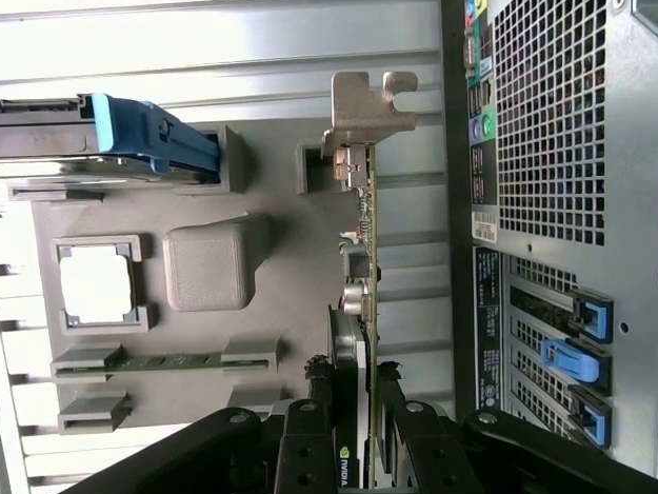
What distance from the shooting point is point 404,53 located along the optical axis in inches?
10.84

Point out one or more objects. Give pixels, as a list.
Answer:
- gpu (364, 242)

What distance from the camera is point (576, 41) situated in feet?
0.51

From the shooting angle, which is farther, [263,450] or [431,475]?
[263,450]

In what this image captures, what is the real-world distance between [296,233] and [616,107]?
0.19m

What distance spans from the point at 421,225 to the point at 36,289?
0.904ft

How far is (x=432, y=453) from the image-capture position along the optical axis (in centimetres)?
8.3

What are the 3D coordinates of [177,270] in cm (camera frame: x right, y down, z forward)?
(-5.2, 0.8, 14.3)

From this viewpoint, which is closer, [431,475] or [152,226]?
[431,475]

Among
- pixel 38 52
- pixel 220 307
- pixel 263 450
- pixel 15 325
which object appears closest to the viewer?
pixel 263 450

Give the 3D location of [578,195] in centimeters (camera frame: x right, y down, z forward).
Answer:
(9.7, -2.0, 16.1)

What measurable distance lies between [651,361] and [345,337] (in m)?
0.10

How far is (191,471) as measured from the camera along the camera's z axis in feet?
0.28

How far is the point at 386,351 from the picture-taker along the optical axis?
30.1 cm

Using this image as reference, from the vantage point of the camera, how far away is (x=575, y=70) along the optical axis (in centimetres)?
15.8

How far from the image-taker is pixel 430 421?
0.10m

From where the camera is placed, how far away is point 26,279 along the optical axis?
0.29 metres

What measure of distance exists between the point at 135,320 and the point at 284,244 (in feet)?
0.37
